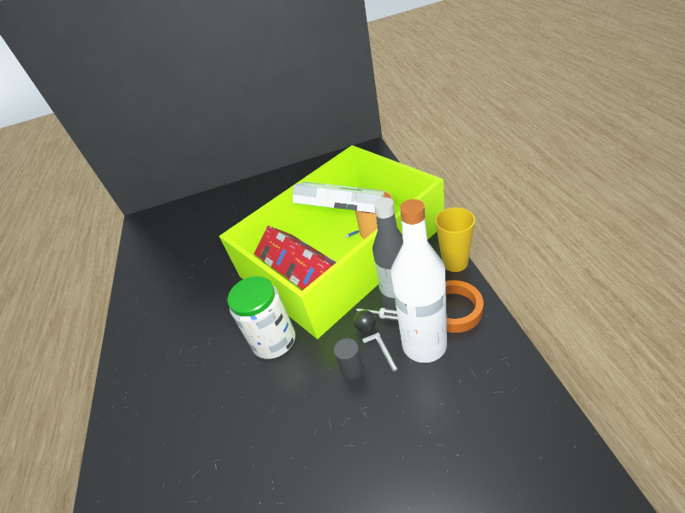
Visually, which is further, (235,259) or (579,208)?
(579,208)

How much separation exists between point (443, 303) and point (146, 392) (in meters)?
0.545

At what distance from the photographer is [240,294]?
2.348 ft

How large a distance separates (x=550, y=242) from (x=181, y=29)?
180.4 cm

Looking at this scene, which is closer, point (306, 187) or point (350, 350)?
point (350, 350)

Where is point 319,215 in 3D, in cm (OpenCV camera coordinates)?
(-5.4, -9.6, 103.3)

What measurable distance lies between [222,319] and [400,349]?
1.190 ft

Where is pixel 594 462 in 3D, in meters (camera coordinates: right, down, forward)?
(0.332, 0.272, 0.573)

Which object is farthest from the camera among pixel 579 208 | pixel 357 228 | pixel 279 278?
pixel 579 208

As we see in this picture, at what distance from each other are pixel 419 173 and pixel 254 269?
386 mm

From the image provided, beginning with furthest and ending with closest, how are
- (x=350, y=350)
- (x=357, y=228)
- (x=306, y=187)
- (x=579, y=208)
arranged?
(x=579, y=208) > (x=357, y=228) > (x=306, y=187) > (x=350, y=350)

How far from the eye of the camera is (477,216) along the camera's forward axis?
230.4 cm

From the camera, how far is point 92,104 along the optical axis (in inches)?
40.62

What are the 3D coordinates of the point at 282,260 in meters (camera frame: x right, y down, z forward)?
(-0.116, 0.007, 0.847)

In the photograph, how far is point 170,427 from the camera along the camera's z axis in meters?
0.721

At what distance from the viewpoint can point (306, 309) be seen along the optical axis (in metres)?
0.735

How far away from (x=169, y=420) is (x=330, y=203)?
474 millimetres

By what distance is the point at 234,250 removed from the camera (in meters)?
0.846

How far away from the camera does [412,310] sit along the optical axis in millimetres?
629

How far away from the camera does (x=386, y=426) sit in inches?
25.89

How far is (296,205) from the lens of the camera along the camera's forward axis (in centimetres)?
96.7

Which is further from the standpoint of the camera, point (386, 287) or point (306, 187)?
point (306, 187)

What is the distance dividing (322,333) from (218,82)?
0.689m
